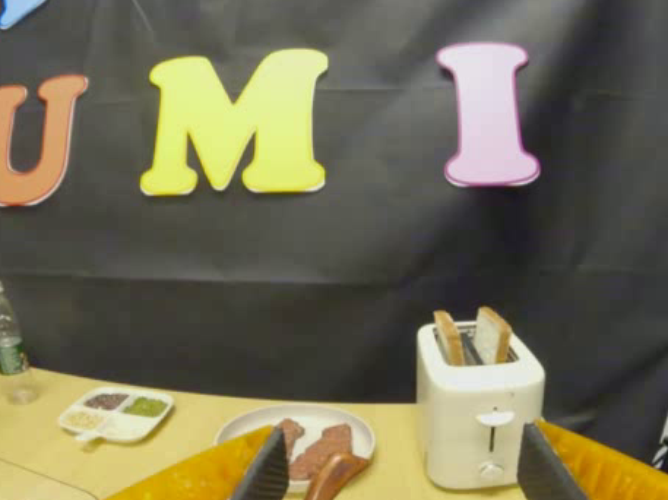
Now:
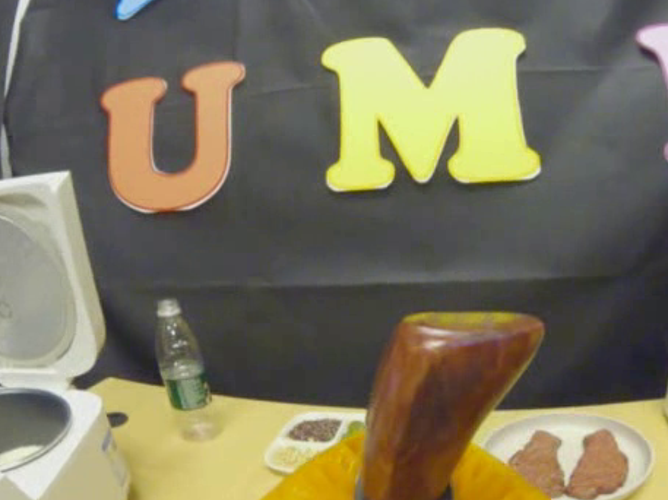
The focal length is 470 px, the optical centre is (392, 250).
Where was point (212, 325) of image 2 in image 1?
[48, 309]
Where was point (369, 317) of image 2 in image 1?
[172, 310]
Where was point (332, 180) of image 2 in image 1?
[145, 185]
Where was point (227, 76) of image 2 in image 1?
[73, 88]
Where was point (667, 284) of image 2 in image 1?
[444, 295]
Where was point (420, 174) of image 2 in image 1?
[218, 183]
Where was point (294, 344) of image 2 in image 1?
[111, 330]
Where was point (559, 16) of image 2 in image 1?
[367, 37]
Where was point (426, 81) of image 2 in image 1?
[233, 97]
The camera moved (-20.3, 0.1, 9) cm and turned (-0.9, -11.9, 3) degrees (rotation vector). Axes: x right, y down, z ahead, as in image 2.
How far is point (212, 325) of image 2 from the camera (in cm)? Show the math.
In image 1: (48, 309)
Lens distortion: too large to triangulate
Depth by eye ≈ 83.9 cm
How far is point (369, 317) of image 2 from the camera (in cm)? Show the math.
In image 1: (172, 310)
Lens distortion: too large to triangulate
Depth by eye ≈ 82.3 cm
